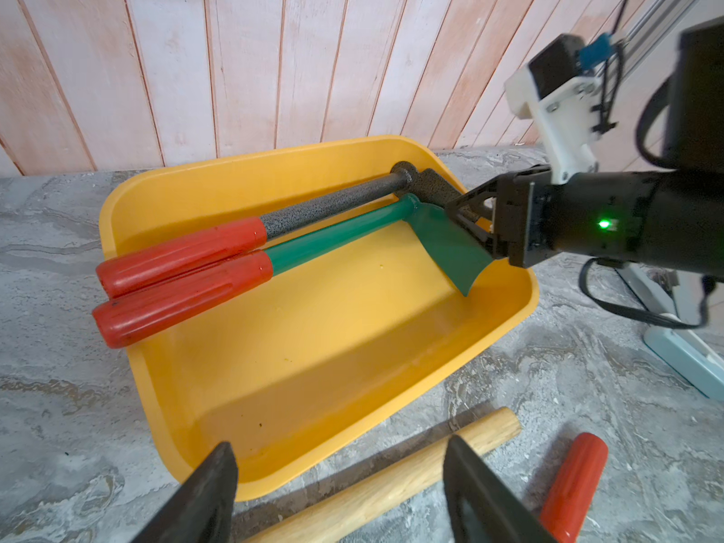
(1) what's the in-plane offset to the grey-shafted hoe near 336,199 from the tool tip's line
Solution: left: 0.1 in, up: 0.6 in
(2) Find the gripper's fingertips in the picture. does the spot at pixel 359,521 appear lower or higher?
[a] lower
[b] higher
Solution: a
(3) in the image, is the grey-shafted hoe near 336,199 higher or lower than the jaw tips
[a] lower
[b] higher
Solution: b
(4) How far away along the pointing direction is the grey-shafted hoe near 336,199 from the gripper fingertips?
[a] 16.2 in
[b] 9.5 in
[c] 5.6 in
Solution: b
